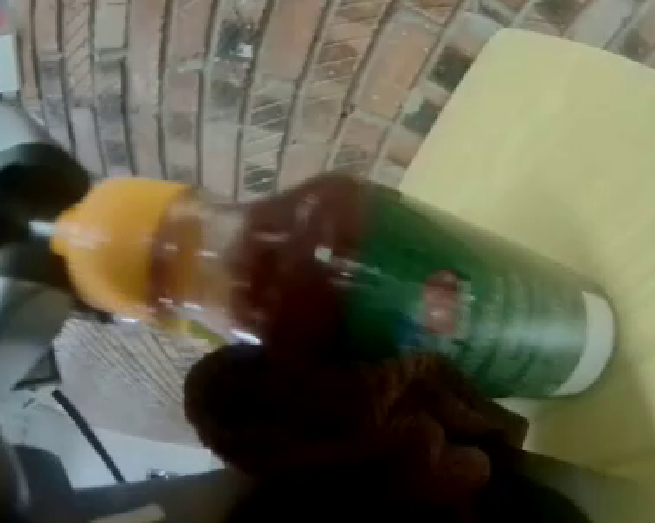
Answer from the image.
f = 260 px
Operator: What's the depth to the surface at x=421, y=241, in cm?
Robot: Approximately 7.5 centimetres
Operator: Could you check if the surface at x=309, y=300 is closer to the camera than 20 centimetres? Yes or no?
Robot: Yes
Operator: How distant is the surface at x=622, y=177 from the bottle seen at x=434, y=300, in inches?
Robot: Approximately 3.9 inches
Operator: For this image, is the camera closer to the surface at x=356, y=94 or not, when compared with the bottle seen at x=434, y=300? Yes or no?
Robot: No
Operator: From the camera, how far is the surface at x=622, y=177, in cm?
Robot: Approximately 6.2 centimetres
